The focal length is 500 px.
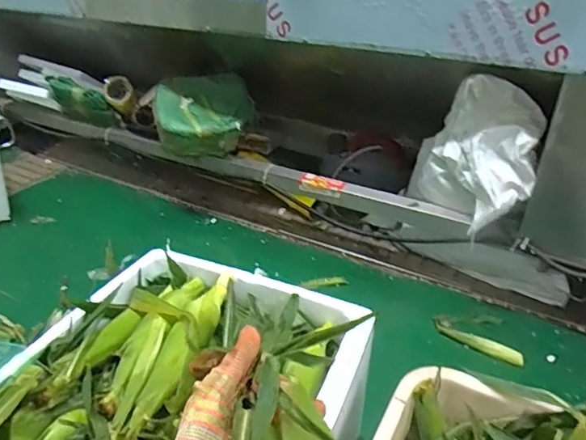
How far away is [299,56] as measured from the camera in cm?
169.9

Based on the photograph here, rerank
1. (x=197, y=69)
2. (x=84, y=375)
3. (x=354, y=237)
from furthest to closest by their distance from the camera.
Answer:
1. (x=197, y=69)
2. (x=354, y=237)
3. (x=84, y=375)

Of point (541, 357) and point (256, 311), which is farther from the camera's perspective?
point (541, 357)

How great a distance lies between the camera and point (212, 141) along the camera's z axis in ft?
4.95

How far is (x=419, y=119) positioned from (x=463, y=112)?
43.3cm

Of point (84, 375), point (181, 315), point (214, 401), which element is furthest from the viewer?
point (181, 315)

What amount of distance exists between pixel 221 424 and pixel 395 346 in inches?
36.73

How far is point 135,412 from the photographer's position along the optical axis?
2.146 ft

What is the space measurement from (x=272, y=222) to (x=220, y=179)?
0.23 meters

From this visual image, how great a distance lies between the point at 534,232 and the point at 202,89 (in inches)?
40.24

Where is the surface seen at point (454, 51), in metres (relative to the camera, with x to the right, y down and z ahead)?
(0.335, -0.351, 1.076)

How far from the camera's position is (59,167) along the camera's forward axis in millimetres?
1919

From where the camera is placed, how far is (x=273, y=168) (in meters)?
1.49

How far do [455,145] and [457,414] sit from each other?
26.67 inches

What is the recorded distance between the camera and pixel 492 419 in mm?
719

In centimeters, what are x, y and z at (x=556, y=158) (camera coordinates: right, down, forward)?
(55.2, -13.0, 110.3)

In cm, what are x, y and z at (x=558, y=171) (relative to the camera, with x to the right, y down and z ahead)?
(56.2, -10.4, 111.2)

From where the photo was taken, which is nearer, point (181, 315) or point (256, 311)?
point (181, 315)

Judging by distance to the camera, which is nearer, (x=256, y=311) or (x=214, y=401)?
(x=214, y=401)

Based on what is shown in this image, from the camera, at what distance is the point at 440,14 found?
1.07 meters

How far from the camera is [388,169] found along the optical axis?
1617 millimetres

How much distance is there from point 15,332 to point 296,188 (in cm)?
82.7

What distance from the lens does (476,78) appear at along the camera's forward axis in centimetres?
115.0
